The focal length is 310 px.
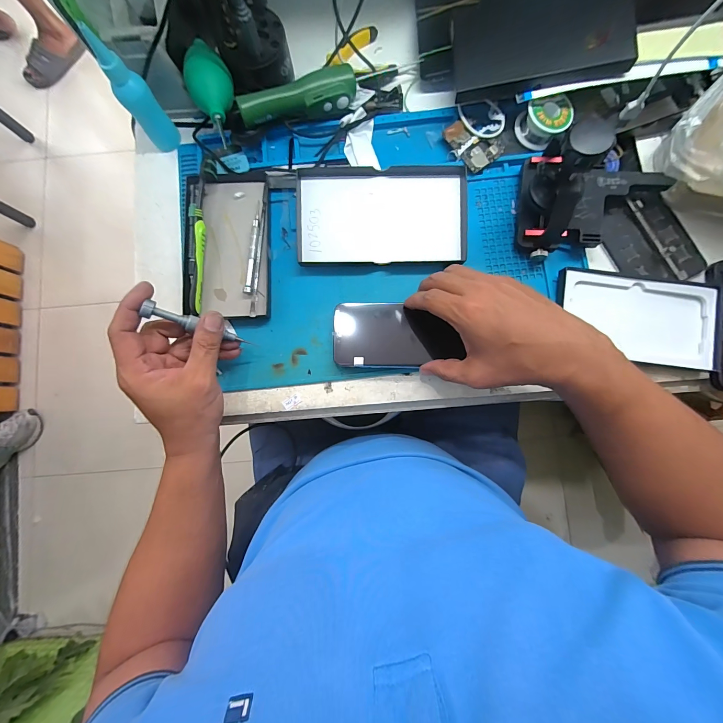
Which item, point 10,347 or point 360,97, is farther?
point 10,347

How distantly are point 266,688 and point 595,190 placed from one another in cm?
52.0

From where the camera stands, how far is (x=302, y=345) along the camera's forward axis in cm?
36.7

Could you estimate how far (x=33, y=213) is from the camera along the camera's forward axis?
126.5 cm

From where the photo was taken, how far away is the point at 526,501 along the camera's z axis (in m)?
1.066

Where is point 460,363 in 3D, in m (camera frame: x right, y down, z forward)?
(0.093, 0.002, 0.295)

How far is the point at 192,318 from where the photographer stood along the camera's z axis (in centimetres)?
30.5

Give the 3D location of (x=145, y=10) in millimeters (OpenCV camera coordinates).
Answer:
(-241, -392, 348)

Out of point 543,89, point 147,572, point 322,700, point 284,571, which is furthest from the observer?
point 543,89

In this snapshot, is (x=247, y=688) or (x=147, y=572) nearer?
(x=247, y=688)

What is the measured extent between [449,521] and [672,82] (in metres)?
0.575

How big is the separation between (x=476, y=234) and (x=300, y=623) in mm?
406

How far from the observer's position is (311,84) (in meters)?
0.352

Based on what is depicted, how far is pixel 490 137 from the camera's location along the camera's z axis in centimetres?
38.1

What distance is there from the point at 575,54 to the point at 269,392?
492 mm

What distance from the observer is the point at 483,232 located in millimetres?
378

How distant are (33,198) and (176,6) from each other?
143.9cm

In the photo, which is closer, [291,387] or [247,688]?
[247,688]

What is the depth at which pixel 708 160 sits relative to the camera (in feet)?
1.056

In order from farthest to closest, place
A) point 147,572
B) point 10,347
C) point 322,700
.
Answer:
point 10,347 > point 147,572 > point 322,700

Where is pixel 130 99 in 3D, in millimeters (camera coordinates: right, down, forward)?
(-246, -279, 332)

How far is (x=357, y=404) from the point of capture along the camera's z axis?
0.360m

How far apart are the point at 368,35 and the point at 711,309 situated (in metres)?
0.529
